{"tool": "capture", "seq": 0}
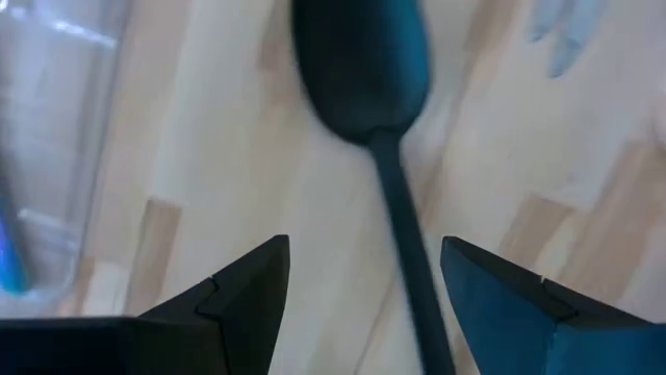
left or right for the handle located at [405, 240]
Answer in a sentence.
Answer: For alignment with the handle located at [405, 240], the direction of travel is right.
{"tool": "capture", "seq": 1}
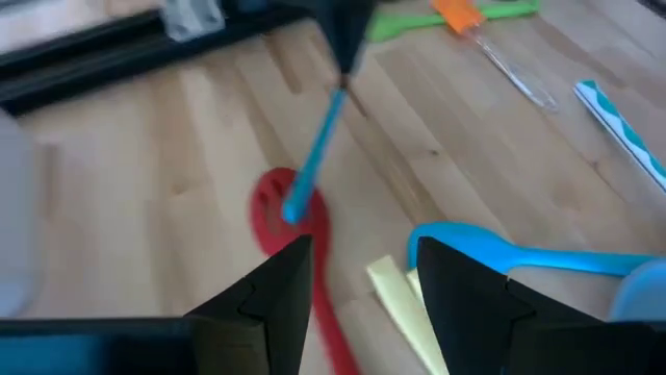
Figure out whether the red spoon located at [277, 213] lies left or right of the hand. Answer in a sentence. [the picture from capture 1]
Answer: To center on the red spoon located at [277, 213], the arm must translate left.
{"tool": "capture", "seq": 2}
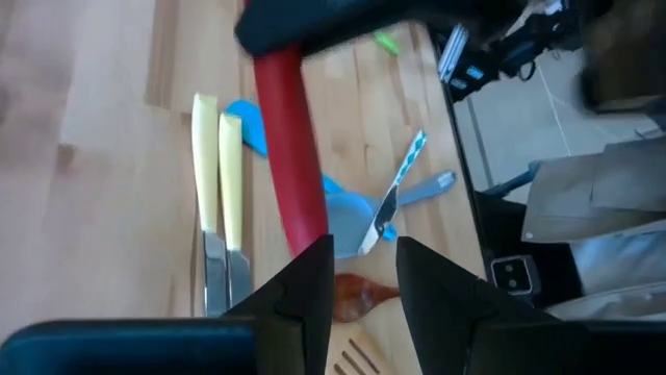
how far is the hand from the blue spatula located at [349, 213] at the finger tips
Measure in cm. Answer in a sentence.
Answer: The separation between the fingertips and the blue spatula located at [349, 213] measures 20.1 cm.
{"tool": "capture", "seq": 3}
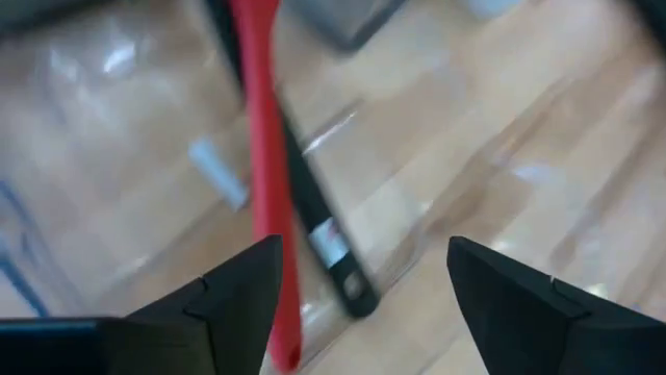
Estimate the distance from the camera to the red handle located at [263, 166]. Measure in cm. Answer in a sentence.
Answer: In this image, the depth of the red handle located at [263, 166] is roughly 16.2 cm.
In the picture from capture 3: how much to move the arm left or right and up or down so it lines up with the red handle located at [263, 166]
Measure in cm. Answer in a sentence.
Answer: Aligning the claw with the red handle located at [263, 166] in the end effector's frame takes 4.5 cm to the left and 1.1 cm up.
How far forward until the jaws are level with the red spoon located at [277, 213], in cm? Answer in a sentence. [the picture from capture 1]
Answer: The approach-axis offset between the TCP and the red spoon located at [277, 213] is 11.8 cm.
